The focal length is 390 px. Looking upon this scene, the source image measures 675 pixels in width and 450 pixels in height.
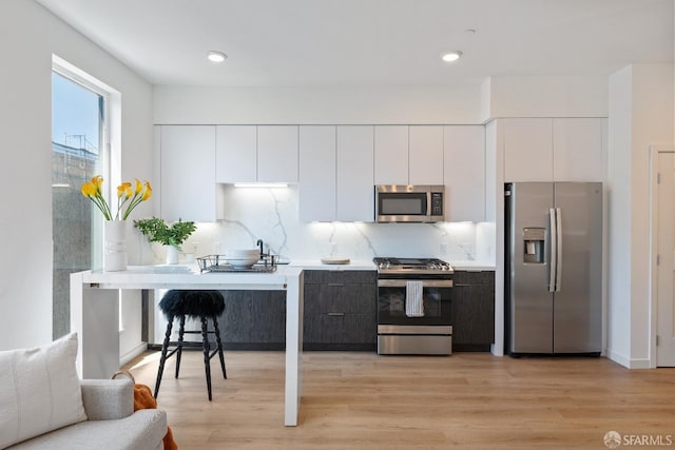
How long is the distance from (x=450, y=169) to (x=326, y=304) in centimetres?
193

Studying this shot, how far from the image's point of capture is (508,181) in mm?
3863

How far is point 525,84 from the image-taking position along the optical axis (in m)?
3.86

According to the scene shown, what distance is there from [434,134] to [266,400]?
302cm

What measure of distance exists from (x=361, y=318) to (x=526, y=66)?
2.87m

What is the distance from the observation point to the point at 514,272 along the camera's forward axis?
377 cm

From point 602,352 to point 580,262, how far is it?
36.7 inches

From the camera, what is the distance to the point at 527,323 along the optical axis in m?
3.76

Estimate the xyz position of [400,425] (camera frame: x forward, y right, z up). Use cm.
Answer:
(253, 41, -130)

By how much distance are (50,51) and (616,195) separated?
4.81m

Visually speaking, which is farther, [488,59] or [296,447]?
[488,59]

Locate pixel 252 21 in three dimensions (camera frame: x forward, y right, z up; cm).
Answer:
(279, -61, 146)

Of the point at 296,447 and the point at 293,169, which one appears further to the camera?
the point at 293,169

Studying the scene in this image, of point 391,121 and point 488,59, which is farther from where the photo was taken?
point 391,121

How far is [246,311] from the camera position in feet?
13.0

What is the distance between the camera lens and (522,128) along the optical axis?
12.7ft

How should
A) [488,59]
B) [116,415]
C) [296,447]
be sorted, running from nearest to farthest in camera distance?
[116,415], [296,447], [488,59]

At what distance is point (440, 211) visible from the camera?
4.11 m

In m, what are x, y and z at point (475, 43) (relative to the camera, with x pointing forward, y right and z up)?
(3.13, 1.11, 1.46)

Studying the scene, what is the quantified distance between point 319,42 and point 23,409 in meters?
2.91

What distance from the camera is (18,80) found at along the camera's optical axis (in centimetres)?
239

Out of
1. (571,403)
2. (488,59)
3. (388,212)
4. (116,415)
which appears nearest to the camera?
(116,415)

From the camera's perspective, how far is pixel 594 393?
3004 millimetres
